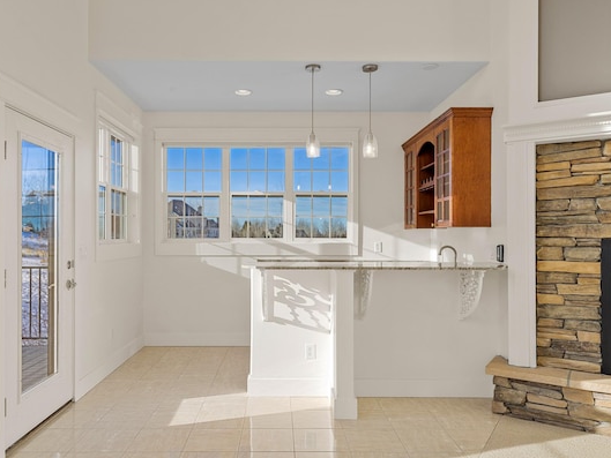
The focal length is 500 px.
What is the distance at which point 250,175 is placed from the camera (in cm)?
586

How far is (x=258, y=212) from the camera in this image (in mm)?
5872

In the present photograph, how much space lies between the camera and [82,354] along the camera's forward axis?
3.89m

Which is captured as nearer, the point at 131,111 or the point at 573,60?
the point at 573,60

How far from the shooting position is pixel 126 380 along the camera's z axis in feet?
14.1

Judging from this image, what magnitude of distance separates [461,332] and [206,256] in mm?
2993

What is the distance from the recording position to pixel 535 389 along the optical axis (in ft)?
11.5

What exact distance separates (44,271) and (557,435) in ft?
11.6

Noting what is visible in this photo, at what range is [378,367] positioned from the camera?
154 inches

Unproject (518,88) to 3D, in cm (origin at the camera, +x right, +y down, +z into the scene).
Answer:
(153, -102, 368)

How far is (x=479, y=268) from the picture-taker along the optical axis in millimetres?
3606

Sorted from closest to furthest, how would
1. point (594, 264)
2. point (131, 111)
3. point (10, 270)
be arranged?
point (10, 270), point (594, 264), point (131, 111)

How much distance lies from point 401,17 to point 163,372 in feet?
12.2

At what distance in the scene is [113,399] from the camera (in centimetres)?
379

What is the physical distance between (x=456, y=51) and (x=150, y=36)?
2.46 m

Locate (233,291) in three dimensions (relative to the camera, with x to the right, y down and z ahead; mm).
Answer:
(-829, 721, 5689)

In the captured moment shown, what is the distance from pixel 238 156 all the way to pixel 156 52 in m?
2.01

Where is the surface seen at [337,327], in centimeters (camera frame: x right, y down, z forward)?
(22, 69, 349)

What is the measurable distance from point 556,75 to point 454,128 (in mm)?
787

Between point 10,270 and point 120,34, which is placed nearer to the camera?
point 10,270

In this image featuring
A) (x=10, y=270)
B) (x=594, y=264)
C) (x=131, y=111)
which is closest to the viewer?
(x=10, y=270)

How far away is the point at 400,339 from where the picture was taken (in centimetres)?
391

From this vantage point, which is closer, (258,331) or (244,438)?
(244,438)
